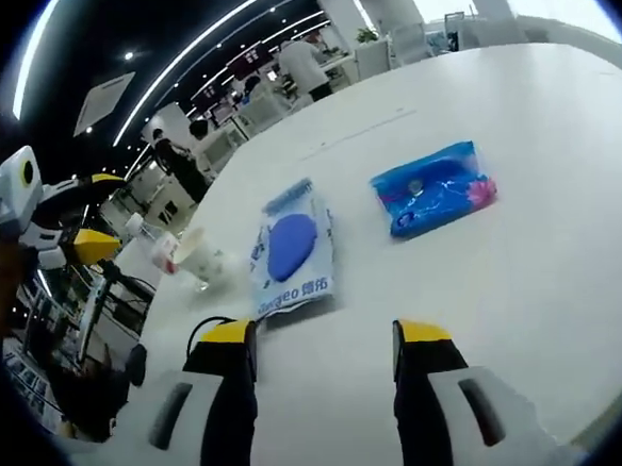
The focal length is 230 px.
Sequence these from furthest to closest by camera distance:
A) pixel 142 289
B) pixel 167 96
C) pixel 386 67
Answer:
pixel 167 96 > pixel 386 67 > pixel 142 289

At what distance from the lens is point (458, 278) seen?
159 mm

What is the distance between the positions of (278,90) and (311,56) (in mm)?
582

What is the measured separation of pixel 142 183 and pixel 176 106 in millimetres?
2109

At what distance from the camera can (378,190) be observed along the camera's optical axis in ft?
0.737

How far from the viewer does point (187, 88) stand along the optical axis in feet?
13.527

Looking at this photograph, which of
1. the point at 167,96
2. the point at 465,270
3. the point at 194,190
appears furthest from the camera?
the point at 167,96

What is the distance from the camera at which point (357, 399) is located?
5.46 inches

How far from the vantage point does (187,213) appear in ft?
12.782

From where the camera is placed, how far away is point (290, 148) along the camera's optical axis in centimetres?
60.3

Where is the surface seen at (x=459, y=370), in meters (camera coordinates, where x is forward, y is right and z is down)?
(0.054, 0.050, 0.048)

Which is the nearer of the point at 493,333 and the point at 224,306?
the point at 493,333

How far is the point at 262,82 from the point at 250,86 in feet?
0.619

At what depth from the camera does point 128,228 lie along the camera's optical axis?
0.888 feet

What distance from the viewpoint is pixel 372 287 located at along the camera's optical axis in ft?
0.665

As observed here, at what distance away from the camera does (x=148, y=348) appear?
34.3 centimetres

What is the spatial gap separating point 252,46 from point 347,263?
332.0cm

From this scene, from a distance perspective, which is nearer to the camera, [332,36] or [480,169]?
[480,169]

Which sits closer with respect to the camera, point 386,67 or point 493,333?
point 493,333

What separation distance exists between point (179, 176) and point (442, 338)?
13.002ft

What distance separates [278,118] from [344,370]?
8.258 feet

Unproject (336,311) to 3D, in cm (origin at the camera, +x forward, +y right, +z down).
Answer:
(20.7, 2.4, 7.6)

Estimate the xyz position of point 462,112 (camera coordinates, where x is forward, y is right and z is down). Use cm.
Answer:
(30.3, 27.9, -22.4)
